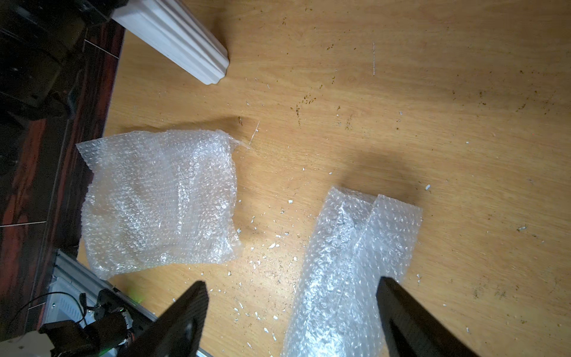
if the hand moves 50 cm straight ahead, does it still fall short of the white fluted vase at x=172, y=40
(yes/no)
Answer: No.
From the wrist cam's point of view, where is the white fluted vase at x=172, y=40 relative to the gripper's aim, horizontally and vertically? Measure in cm.
Answer: 17.8 cm left, 12.6 cm up.
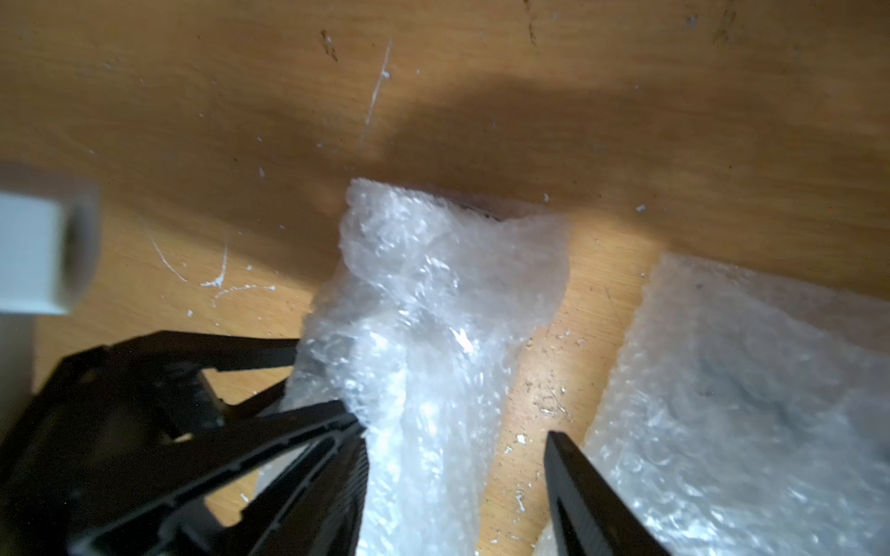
From the wrist cam's point of view, where is the roll at x=751, y=384 relative to the gripper's aim, horizontally and vertically? Measure in cm.
Answer: 8.5 cm right, 2.3 cm up.
